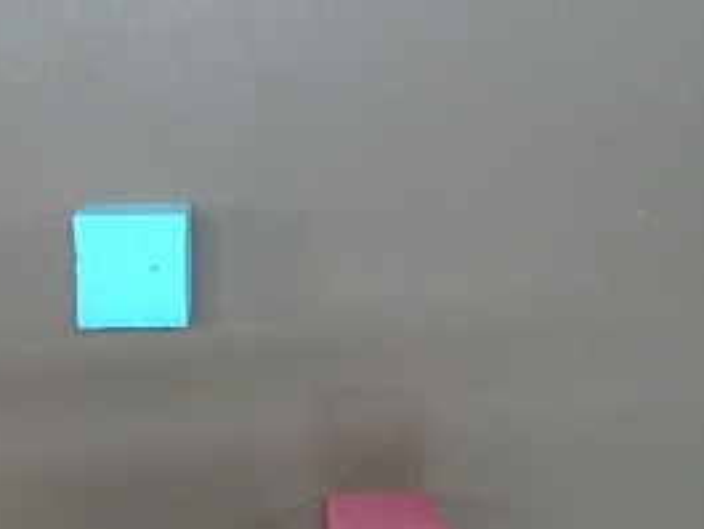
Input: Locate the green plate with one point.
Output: There isn't a green plate in this view.
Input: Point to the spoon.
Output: I can't tell, because I don't see any spoon.
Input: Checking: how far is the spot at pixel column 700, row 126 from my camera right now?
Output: ~61.2 cm.
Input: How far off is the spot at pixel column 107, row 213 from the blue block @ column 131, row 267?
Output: ~3.5 cm.
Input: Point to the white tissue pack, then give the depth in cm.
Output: I don't see a white tissue pack.
